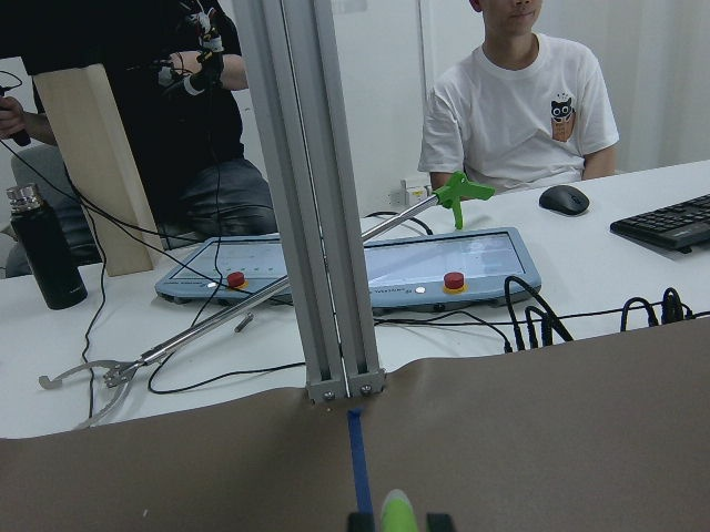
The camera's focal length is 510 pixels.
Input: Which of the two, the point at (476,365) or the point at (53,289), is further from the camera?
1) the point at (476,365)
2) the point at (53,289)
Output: 2
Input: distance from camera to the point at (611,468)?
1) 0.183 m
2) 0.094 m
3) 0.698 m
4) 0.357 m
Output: 4
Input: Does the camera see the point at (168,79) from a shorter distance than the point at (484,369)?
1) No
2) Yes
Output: 1
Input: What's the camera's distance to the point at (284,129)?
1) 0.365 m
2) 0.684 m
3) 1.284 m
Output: 1
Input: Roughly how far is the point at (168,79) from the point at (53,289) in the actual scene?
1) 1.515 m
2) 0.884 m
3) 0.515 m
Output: 3
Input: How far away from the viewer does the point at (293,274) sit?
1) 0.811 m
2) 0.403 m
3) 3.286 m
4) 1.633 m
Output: 2
